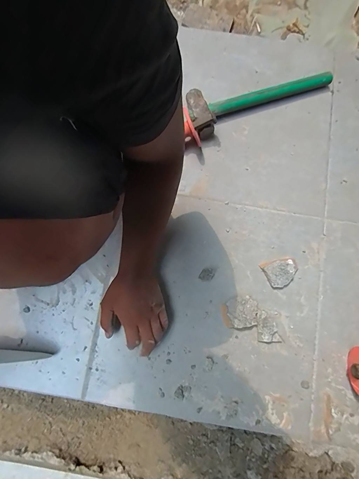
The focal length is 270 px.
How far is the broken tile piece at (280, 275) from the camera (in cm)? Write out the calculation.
Edge pixels: (266, 278), (296, 264)
True span ~ 6.3 cm
Span in pixels = sqrt((296 - 266)**2 + (278 - 264)**2) = 33 px
Depth = focal length * true span / span in pixels = 270 * 6.3 / 33 = 51.5 cm
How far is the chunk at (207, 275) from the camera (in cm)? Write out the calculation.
Edge pixels: (199, 274), (214, 274)
True span ~ 2.9 cm
Span in pixels = 214 - 199 = 15 px
Depth = focal length * true span / span in pixels = 270 * 2.9 / 15 = 52.2 cm
